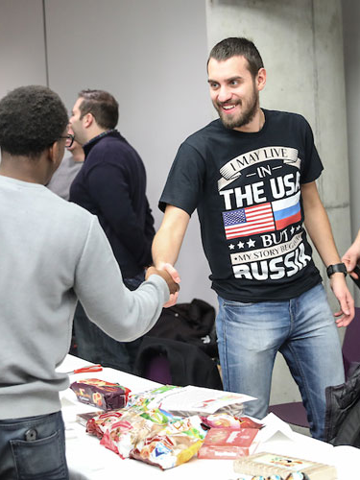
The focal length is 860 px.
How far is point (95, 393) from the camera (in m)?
2.588
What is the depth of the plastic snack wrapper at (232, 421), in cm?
228.3
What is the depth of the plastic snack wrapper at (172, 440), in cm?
210.7
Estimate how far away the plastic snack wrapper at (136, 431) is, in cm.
220.7
